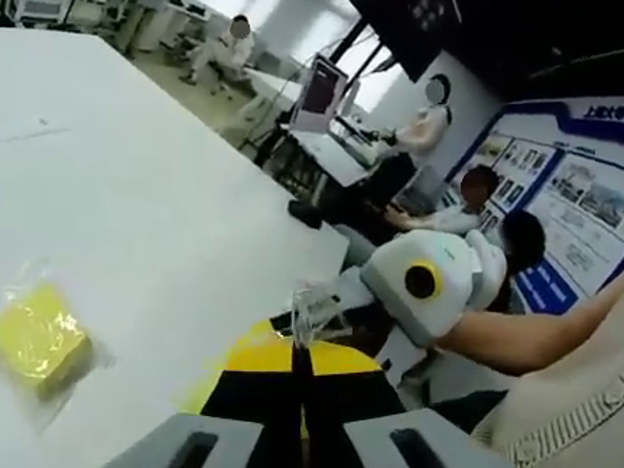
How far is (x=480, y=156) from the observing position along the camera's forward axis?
3551 mm

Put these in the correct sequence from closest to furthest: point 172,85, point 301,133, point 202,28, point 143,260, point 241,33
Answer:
point 143,260
point 301,133
point 172,85
point 241,33
point 202,28

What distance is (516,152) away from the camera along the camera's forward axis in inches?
102.82

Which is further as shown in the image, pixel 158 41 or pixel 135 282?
pixel 158 41

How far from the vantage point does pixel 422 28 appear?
2.641 ft

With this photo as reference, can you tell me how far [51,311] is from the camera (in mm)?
196

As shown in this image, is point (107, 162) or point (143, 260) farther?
point (107, 162)

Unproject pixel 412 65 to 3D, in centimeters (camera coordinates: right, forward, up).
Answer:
(37.4, 95.0, 60.0)

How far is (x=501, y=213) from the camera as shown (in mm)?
2335

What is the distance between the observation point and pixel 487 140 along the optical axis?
358.1 cm

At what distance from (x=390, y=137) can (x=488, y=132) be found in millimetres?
2593

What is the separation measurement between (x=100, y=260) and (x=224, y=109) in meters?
3.54

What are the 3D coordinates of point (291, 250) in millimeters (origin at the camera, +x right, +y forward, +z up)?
(-42, 624, -34)

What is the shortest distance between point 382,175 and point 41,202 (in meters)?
2.20

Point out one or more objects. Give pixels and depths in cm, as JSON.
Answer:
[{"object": "white table", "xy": [122, 182], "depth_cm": 43.2}]

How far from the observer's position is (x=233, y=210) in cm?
59.5

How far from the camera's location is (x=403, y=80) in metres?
4.06

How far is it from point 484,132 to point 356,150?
3086 mm
